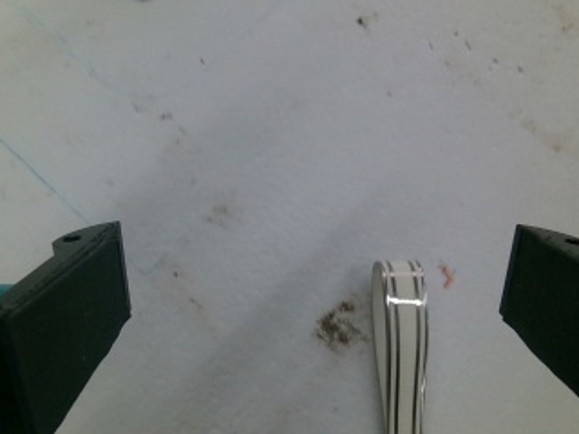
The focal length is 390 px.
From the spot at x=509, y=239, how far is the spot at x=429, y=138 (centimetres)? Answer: 6.1 cm.
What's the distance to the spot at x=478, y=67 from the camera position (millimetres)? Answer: 209 mm.
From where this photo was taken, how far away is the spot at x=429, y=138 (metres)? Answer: 0.197 m.
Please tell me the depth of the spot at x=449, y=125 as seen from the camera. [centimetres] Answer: 19.9 cm.
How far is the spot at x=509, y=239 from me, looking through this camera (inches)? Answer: 7.4 in.
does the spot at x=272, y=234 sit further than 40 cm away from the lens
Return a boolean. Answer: False
